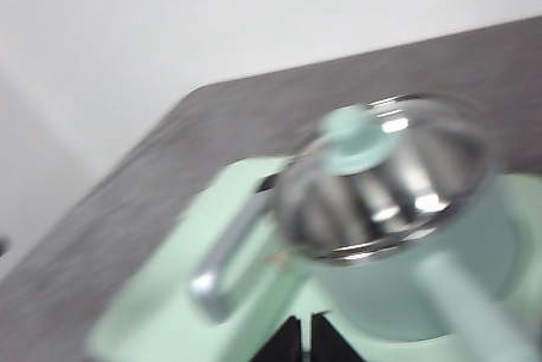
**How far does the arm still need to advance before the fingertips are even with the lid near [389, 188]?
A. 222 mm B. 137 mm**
A

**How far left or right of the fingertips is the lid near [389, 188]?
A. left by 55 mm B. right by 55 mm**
B

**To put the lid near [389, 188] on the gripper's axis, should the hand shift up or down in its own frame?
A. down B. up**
A

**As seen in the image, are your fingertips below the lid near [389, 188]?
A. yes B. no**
A

